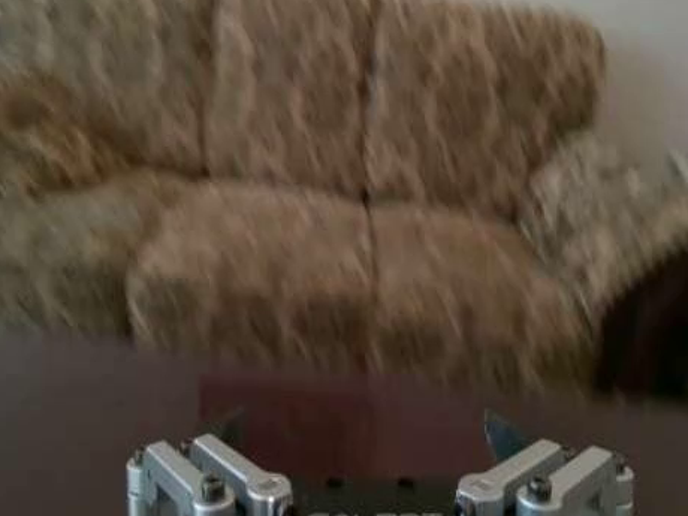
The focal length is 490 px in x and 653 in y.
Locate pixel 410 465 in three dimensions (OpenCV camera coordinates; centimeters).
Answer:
(8.4, 19.7, 61.5)

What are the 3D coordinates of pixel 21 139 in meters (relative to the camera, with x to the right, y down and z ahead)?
(-0.871, -0.240, 1.289)

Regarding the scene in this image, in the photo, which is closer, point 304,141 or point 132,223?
point 132,223

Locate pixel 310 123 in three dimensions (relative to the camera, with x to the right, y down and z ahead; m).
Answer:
(-0.111, -0.336, 1.611)

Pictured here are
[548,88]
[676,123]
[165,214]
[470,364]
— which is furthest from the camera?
[676,123]

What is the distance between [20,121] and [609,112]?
2.022m

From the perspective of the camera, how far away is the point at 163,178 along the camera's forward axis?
1555mm

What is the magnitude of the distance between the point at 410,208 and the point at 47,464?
122.8 centimetres

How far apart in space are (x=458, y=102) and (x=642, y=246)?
2.214 ft

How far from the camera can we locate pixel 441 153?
159.9 cm

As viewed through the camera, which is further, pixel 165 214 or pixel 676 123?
pixel 676 123

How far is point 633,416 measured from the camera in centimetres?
74.3

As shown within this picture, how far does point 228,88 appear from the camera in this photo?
1.607 m

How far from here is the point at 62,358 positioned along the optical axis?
703 millimetres

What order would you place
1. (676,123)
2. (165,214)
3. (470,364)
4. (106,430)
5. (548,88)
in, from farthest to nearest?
(676,123) → (548,88) → (165,214) → (470,364) → (106,430)

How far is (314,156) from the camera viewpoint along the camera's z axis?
5.312ft

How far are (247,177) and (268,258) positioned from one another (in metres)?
0.537

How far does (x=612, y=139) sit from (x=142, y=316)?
1.763 metres

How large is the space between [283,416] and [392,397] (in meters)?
0.168

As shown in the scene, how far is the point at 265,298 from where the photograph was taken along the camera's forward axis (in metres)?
1.079

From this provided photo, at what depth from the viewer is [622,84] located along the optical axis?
1887 millimetres

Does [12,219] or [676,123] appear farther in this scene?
[676,123]

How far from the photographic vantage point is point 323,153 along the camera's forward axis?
1.620 m
